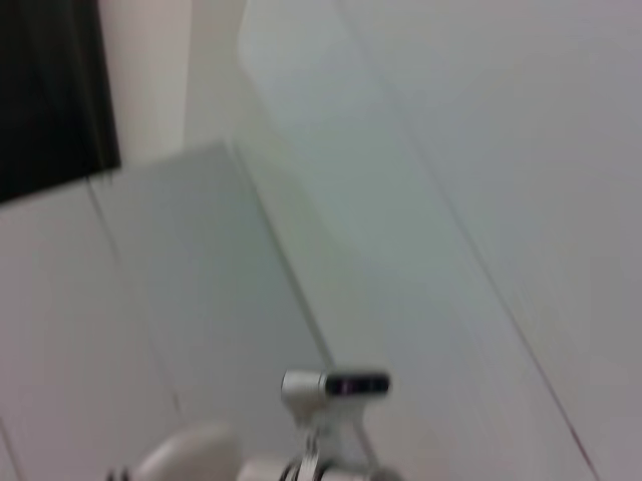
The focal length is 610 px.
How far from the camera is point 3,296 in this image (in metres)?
1.326

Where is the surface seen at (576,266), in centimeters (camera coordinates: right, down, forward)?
(23.9, 2.2, 58.8)

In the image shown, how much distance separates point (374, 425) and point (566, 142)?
0.916 metres

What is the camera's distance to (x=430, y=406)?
1005 mm

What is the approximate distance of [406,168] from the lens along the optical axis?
0.785 metres

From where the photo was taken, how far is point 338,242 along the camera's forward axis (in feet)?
3.568

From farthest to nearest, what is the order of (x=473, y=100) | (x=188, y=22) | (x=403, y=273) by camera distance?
(x=188, y=22) > (x=403, y=273) > (x=473, y=100)

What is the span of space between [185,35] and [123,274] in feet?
1.790

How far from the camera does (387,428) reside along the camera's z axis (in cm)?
123.9

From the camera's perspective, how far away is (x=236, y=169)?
149.3 cm

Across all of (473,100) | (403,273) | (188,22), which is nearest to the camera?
(473,100)

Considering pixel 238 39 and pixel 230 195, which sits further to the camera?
pixel 230 195

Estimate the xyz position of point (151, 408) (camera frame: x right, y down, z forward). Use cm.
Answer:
(-38.3, 36.1, 133.2)

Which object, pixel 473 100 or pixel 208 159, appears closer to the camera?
pixel 473 100

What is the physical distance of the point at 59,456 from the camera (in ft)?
4.181

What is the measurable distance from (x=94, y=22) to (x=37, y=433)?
4.292 ft

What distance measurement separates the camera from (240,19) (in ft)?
3.507

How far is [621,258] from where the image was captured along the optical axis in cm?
53.7

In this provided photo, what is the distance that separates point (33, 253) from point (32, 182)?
8.933 ft

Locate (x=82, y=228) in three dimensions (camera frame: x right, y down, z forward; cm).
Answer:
(-55.9, -3.2, 139.5)

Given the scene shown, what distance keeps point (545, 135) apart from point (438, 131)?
157mm

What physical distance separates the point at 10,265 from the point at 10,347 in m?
0.180

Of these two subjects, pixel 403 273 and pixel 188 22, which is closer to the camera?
pixel 403 273
